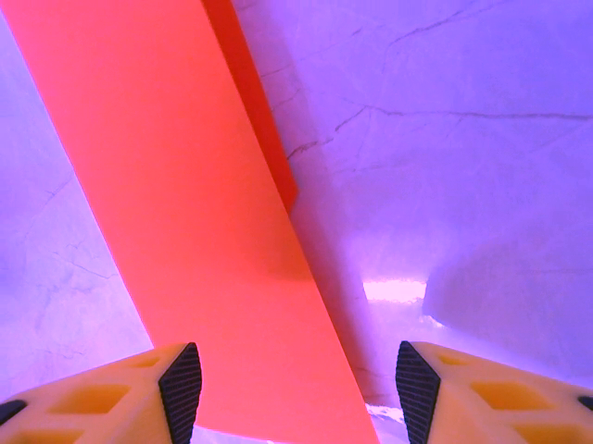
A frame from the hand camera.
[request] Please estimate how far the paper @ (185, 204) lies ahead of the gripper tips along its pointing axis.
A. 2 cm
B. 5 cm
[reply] B
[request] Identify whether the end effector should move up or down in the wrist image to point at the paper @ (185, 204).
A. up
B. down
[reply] A
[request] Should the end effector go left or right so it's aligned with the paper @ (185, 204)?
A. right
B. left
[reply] B
